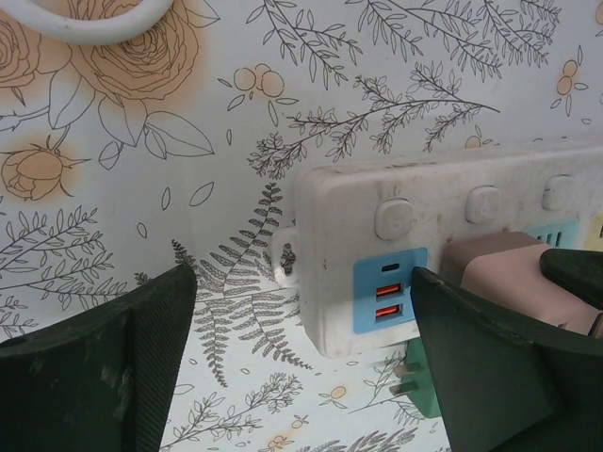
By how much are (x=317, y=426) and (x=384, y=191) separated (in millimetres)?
144

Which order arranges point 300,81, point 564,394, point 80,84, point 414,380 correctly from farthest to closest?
1. point 414,380
2. point 300,81
3. point 80,84
4. point 564,394

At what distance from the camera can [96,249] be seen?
13.9 cm

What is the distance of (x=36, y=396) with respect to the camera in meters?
0.06

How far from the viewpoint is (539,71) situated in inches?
6.92

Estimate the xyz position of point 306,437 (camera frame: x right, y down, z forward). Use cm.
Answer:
(0.5, 11.8, 20.5)

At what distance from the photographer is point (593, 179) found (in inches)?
6.58

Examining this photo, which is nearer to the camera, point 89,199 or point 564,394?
point 564,394

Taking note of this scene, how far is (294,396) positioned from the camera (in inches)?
7.57

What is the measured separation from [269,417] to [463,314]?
13.4 cm

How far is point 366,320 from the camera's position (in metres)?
0.15

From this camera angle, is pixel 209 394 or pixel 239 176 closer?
pixel 239 176

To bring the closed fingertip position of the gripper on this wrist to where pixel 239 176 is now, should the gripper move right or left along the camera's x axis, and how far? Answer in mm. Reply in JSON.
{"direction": "left", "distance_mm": 24}

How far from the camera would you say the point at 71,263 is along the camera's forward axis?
0.14 meters

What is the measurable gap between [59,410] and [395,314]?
0.12m

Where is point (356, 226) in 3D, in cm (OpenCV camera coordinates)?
(2.1, 0.0, 13.5)

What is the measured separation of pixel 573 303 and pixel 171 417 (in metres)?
0.17

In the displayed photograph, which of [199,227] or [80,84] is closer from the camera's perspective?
[80,84]

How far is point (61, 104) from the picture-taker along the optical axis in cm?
12.1

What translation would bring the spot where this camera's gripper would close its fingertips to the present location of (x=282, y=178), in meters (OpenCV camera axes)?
(-0.008, -0.039, 0.003)

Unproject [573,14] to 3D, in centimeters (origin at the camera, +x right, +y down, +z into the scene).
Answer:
(12.9, -10.0, 17.2)

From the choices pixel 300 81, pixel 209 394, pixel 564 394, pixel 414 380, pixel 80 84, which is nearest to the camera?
pixel 564 394

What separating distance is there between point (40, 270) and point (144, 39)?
0.299 ft

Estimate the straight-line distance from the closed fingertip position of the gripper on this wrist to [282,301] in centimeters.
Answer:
2.9

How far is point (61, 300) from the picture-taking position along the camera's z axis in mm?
140

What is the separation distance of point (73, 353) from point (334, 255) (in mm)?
88

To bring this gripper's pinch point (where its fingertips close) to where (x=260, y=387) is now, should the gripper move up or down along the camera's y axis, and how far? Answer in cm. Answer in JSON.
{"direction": "down", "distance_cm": 6.1}
